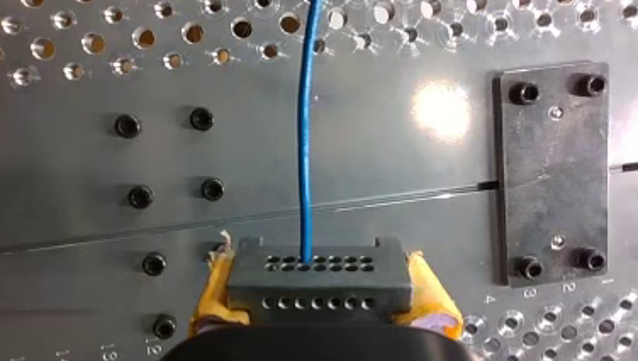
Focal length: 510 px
Input: Am I right that the dark bolted plate at (x=550, y=170) is closer to the camera than the dark connector block at (x=314, y=278), or not?
[1] No
[2] Yes
Output: [1] No
Input: What distance separates the dark bolted plate at (x=550, y=170) from the point at (x=284, y=253)?
[1] 160 mm
[2] 100 mm
Output: [1] 160 mm
Input: Compare the depth of the point at (x=533, y=100) and the point at (x=284, y=253). Which is farther?
[1] the point at (x=533, y=100)
[2] the point at (x=284, y=253)
Output: [1] the point at (x=533, y=100)
Input: Let me know the depth of the point at (x=542, y=348).
[1] 509 mm
[2] 360 mm
[3] 180 mm
[4] 254 mm
Output: [4] 254 mm
